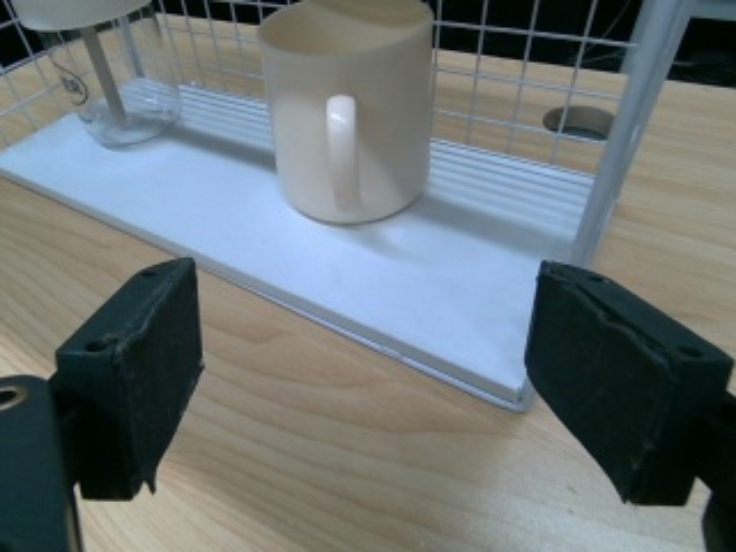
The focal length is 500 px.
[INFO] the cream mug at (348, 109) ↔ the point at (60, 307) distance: 19 cm.
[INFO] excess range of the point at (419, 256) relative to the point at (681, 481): 17 cm.
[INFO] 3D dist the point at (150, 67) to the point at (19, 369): 20 cm.
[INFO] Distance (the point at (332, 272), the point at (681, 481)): 18 cm.
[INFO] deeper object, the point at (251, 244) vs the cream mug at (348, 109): The point at (251, 244).
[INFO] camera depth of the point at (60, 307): 26 cm.
